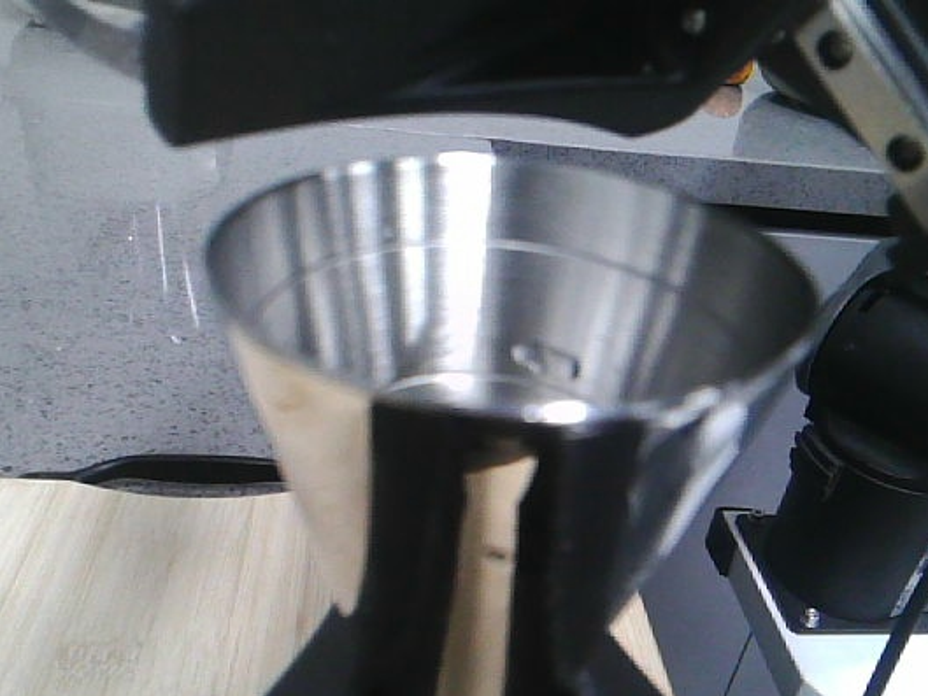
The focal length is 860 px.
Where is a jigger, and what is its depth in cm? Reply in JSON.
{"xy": [511, 363], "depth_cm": 12.7}
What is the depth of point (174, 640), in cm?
23.1
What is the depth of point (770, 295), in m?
0.101
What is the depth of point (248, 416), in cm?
35.0
